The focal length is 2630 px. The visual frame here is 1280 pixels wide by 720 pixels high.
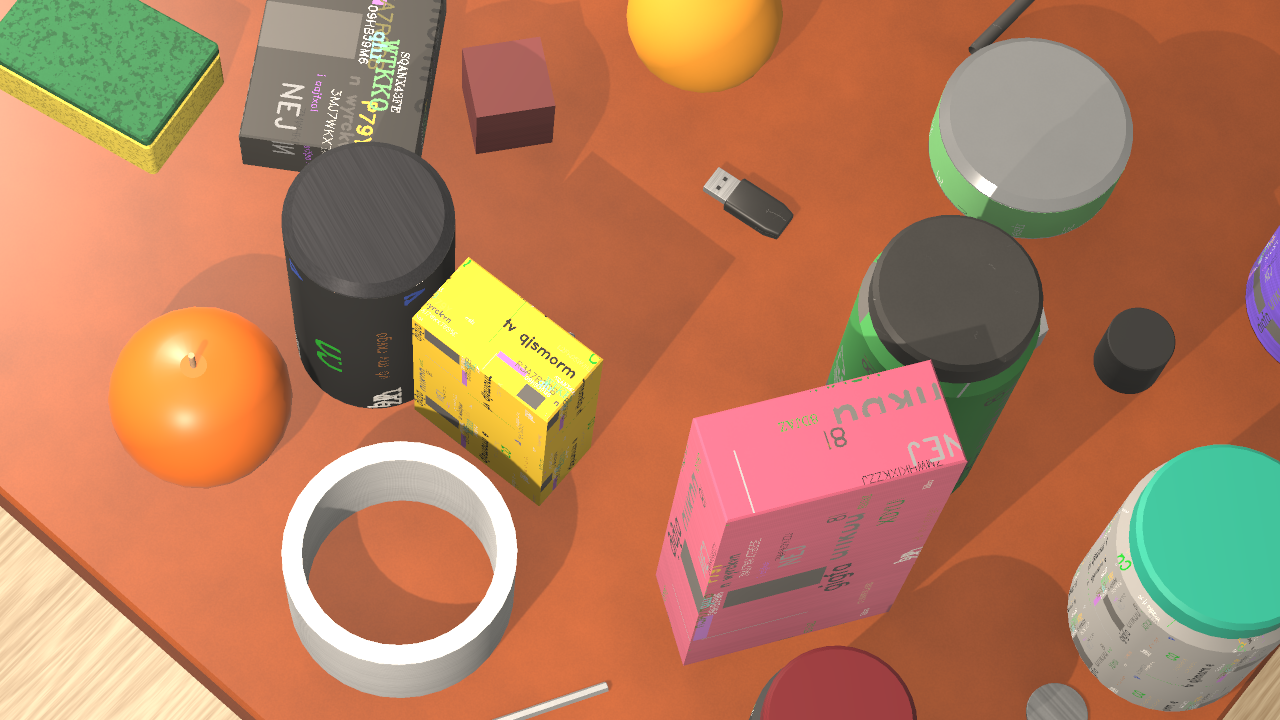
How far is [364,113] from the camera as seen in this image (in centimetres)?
112.1

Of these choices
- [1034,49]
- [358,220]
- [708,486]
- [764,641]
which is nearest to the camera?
[708,486]

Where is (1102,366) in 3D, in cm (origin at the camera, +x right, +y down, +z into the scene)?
(19.7, 0.3, 111.8)

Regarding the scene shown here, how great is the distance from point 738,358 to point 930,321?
169 mm

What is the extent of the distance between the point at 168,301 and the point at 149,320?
1.2 centimetres

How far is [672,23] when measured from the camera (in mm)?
1117

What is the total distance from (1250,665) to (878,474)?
0.20 m

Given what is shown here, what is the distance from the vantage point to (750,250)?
1.14 m

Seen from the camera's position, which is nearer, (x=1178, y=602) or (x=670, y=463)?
(x=1178, y=602)

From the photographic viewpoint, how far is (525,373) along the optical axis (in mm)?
1005

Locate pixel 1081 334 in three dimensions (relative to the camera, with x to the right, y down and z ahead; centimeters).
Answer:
(19.1, -1.1, 113.4)

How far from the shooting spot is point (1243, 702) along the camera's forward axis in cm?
200.6

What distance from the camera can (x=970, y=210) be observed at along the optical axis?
114.1cm

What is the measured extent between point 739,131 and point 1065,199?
0.15m

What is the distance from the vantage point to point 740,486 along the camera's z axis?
90.6 cm

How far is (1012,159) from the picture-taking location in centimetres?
112.5

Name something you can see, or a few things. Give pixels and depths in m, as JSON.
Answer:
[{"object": "cube", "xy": [508, 95], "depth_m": 1.121}]

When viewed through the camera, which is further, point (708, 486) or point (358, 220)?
point (358, 220)
